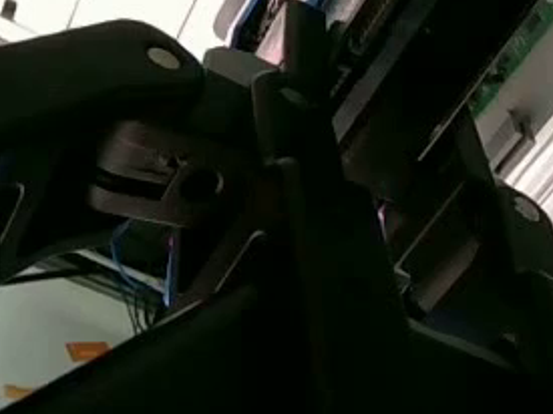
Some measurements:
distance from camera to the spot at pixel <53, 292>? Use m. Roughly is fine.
It's roughly 1.53 meters from the lens.
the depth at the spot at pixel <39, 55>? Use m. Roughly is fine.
Somewhere near 0.10 meters.
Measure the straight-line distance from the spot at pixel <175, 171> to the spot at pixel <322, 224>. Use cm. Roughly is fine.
They're about 3 centimeters apart.
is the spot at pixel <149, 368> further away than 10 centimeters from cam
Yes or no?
no
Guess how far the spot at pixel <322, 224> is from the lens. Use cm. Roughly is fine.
It's about 9 centimeters away.
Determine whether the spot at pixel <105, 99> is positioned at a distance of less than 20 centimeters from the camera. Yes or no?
yes
